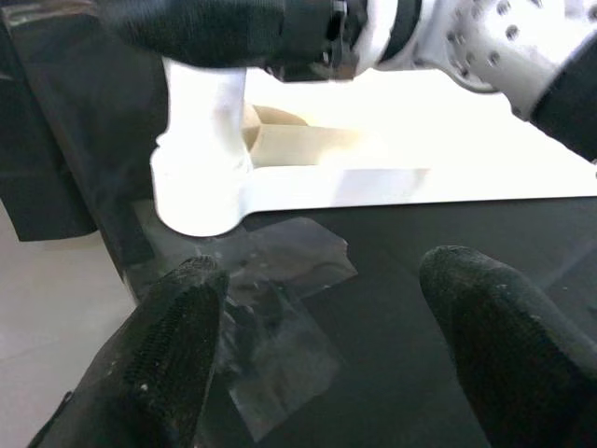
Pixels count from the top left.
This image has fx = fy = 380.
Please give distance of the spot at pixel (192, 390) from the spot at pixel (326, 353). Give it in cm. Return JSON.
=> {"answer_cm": 12.2}
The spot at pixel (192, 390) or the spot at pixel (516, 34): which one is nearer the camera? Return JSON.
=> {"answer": "spot at pixel (192, 390)"}
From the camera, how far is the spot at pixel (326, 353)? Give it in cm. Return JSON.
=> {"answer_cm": 18.4}
